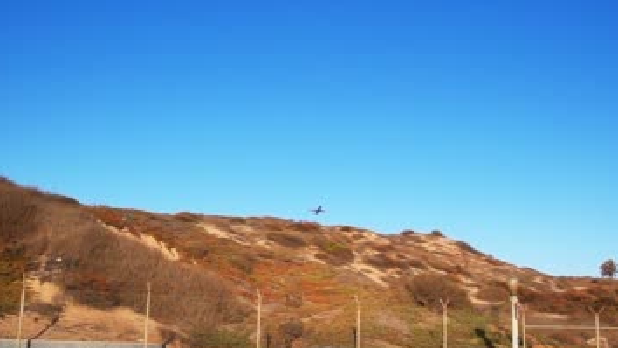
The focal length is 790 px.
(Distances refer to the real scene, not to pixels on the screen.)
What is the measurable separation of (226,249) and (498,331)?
1755cm

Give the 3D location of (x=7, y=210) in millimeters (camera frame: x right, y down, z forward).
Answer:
(-13997, 1685, 37292)

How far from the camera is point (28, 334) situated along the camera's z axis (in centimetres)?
2684

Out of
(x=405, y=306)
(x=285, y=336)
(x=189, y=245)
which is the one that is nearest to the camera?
(x=285, y=336)

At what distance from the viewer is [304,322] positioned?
104 ft

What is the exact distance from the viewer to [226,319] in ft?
103

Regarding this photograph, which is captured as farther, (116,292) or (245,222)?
(245,222)

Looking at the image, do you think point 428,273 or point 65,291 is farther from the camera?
point 428,273

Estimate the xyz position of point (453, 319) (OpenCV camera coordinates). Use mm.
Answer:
(6268, 6283, 34567)

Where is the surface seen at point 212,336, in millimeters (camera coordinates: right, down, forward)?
(-3445, 5777, 28662)

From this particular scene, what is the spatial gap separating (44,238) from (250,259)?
1239 centimetres

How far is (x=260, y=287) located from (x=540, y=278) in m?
35.2

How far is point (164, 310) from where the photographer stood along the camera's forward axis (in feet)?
101

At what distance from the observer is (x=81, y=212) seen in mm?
42457

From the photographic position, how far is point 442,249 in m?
68.1

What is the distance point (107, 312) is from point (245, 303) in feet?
19.8

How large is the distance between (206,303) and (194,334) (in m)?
3.53

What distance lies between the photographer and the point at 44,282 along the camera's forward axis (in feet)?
104

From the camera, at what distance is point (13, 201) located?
38403mm

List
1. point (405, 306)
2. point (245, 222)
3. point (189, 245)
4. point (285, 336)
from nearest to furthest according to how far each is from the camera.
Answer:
point (285, 336) → point (405, 306) → point (189, 245) → point (245, 222)

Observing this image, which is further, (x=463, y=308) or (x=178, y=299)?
(x=463, y=308)

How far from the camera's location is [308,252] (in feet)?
169

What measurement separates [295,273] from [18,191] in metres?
15.1
